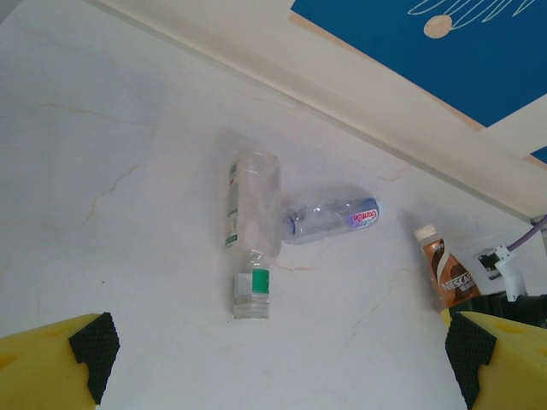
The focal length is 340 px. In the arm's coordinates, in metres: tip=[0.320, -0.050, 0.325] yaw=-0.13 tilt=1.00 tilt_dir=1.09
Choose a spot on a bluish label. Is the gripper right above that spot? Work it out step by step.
Bluish label: pixel (365, 217)
Where the gripper would land: (138, 362)
Gap right in the picture ≈ 0.276 m
Gap up in the picture ≈ 0.192 m
Picture right, in the arm's axes = (cos(yaw), sin(yaw)) = (cos(-0.13), sin(-0.13)) = (0.992, -0.130)
Picture up, in the arm's axes = (-sin(yaw), cos(yaw)) = (0.130, 0.992)
Move = gap right · picture right + gap up · picture up = 0.276 · (0.992, -0.130) + 0.192 · (0.130, 0.992) = (0.299, 0.155) m
Goal = tip + move = (0.320, -0.050) + (0.299, 0.155) = (0.619, 0.105) m
Length of the move = √(0.299² + 0.155²) = 0.337 m
Lined up (within 0.02 m)? 0.337 ≥ 0.02, so no
